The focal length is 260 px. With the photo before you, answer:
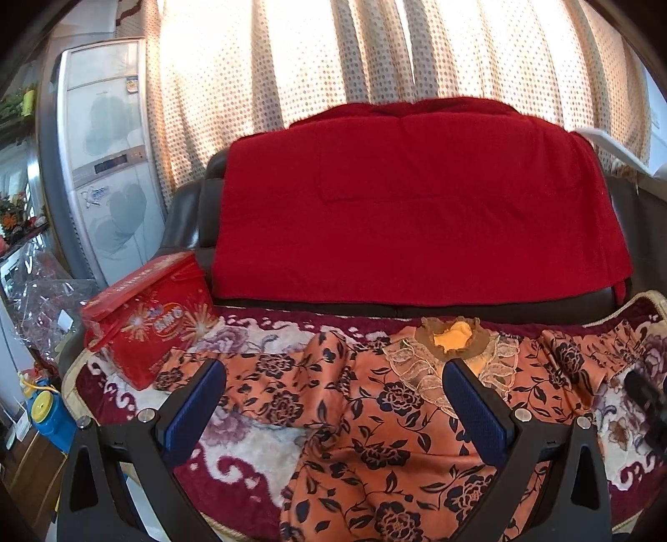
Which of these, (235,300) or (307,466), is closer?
(307,466)

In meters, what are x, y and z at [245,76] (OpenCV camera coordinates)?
(-0.328, -0.795, 0.703)

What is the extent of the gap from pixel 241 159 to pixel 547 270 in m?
0.938

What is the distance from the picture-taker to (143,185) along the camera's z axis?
898 mm

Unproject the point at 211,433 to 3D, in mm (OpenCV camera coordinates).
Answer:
(-192, 238, 329)

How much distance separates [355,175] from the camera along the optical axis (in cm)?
62.7

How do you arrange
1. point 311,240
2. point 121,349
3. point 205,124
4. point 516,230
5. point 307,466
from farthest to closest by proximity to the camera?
1. point 205,124
2. point 311,240
3. point 516,230
4. point 121,349
5. point 307,466

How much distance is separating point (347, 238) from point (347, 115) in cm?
43.8

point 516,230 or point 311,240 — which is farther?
point 311,240

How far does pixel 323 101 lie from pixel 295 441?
0.963 meters

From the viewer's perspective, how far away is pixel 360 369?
408mm

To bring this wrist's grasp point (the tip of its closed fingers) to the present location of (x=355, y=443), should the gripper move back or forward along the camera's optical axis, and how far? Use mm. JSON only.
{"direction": "forward", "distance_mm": 164}

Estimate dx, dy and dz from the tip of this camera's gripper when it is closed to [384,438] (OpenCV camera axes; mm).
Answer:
(69, 166, 159)

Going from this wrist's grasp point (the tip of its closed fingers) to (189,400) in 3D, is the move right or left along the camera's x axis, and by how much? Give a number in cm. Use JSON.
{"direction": "left", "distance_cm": 5.3}

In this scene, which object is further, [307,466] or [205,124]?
[205,124]

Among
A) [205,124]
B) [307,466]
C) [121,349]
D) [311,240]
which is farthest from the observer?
[205,124]

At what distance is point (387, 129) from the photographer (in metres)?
0.597

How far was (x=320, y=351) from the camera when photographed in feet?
1.219

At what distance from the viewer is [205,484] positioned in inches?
9.87

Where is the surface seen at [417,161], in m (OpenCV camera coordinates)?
(0.217, -0.309, 0.567)

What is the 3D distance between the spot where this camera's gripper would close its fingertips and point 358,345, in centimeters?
33.8

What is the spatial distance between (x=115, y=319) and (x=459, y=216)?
30.06 inches

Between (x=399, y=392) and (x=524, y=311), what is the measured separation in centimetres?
36.2

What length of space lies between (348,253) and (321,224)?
11.3 centimetres

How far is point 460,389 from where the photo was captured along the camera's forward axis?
9.3 centimetres

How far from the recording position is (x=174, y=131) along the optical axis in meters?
0.880

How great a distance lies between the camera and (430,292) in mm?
545
